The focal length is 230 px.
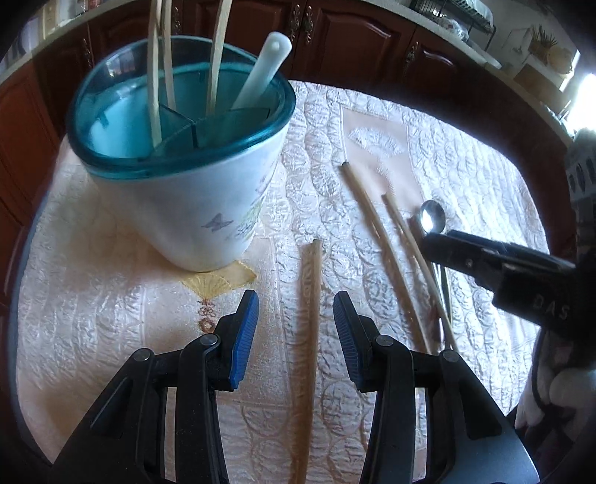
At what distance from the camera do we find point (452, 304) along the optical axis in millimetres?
183

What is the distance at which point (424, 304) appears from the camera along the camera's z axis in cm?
18.1

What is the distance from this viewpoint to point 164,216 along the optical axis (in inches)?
3.49

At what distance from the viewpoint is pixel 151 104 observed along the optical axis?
0.103 meters

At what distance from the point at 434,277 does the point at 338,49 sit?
806 millimetres

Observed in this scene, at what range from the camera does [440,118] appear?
31.70 inches

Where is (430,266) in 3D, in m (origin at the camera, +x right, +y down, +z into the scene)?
(0.134, 0.023, 0.198)

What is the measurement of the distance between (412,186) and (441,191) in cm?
5.7

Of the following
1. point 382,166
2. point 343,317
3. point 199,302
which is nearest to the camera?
point 343,317

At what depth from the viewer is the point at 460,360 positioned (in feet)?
0.199

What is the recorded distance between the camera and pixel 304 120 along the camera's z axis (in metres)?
0.240

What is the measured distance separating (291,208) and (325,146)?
95mm

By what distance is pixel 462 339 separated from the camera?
167mm

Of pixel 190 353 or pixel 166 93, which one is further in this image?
pixel 166 93

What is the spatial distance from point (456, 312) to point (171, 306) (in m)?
0.255

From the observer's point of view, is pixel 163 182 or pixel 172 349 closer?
pixel 163 182

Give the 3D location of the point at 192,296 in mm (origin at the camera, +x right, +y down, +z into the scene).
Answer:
(-74, 39, 152)

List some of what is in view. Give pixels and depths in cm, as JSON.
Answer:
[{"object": "single wooden chopstick", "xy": [313, 335], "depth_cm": 15.4}, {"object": "white handle", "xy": [261, 71], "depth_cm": 10.1}]
